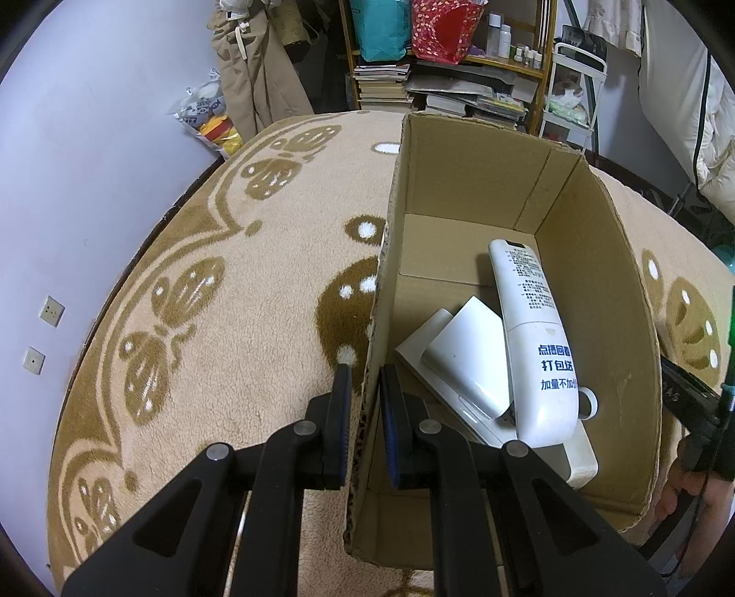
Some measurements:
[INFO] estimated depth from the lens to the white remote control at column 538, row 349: 5.2 inches
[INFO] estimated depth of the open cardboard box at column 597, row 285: 5.6 inches
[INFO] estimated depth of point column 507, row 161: 7.1 inches
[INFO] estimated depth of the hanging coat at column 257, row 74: 28.0 inches
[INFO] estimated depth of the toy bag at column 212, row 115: 30.7 inches
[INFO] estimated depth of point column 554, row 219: 7.9 inches
